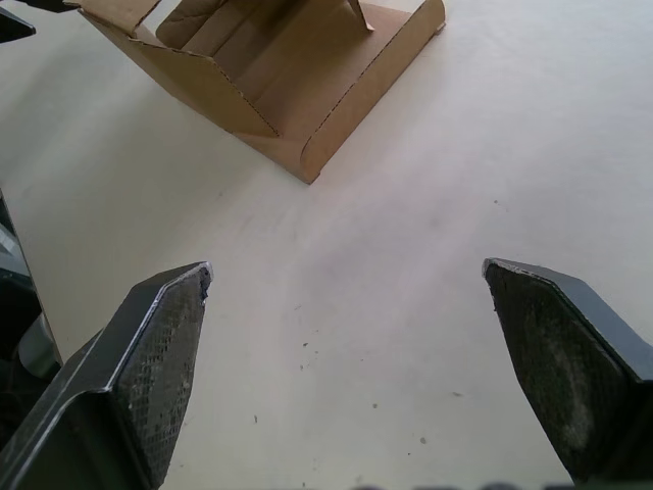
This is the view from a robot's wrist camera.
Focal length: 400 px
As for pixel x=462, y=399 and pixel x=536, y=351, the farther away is pixel x=462, y=399.
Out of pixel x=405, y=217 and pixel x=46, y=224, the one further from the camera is pixel x=46, y=224.
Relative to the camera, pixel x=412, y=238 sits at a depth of 141mm.
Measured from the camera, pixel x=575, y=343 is 67mm away.
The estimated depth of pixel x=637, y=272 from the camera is 106mm.
